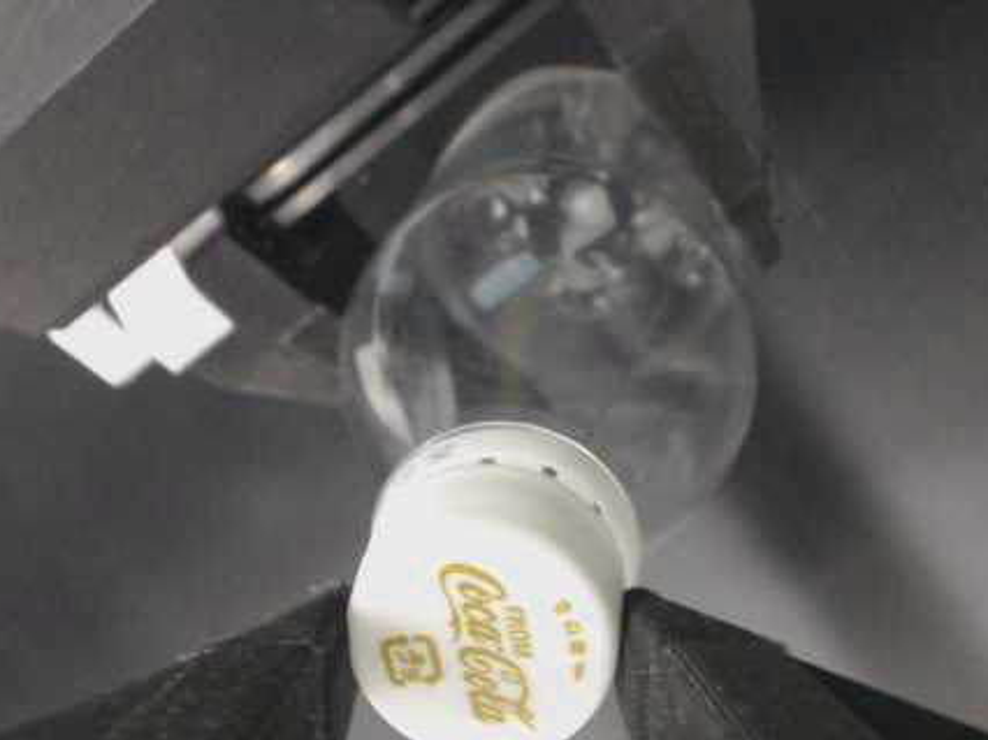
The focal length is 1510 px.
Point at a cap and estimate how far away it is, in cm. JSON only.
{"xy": [495, 613], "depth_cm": 15.7}
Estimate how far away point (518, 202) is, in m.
0.213
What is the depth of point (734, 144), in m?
0.256
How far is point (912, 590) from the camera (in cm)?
36.0
